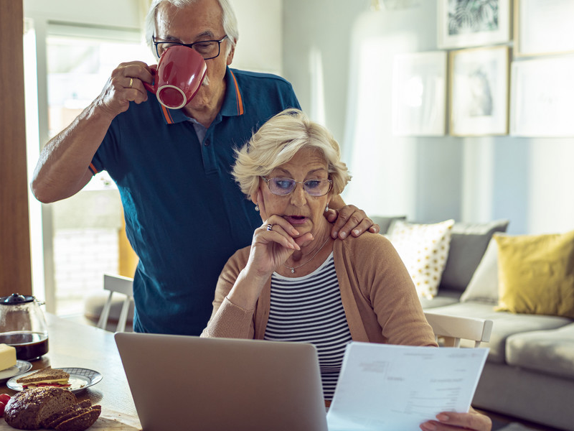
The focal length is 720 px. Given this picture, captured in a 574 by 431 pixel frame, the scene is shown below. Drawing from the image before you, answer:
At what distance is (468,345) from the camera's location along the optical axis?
2275mm

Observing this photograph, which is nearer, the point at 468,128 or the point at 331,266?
the point at 331,266

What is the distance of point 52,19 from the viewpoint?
190 inches

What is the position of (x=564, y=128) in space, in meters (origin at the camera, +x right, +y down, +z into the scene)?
(1.61, -0.50, 4.10)

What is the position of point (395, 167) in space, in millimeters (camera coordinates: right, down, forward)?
(767, -342, 5025)

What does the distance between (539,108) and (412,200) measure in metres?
1.11

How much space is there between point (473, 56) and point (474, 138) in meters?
0.52

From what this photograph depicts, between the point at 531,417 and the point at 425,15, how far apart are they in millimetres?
2723

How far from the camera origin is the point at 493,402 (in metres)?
3.49

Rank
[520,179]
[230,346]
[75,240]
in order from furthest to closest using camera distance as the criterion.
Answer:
[75,240] > [520,179] > [230,346]

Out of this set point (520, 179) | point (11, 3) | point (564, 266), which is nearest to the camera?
point (11, 3)

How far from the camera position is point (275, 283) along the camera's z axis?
156 cm

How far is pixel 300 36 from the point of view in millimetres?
5669

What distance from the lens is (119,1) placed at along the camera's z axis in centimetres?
511

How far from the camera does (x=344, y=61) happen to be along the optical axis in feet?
17.6

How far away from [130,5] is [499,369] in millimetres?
3539

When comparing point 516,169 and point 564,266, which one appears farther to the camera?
point 516,169

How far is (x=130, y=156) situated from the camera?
63.0 inches

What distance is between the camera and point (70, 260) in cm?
511

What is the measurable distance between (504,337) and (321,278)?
2.16 meters

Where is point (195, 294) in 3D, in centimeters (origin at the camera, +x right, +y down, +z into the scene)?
(-20, 18, 162)

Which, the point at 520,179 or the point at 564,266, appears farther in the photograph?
the point at 520,179

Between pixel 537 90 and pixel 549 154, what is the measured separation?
389 millimetres
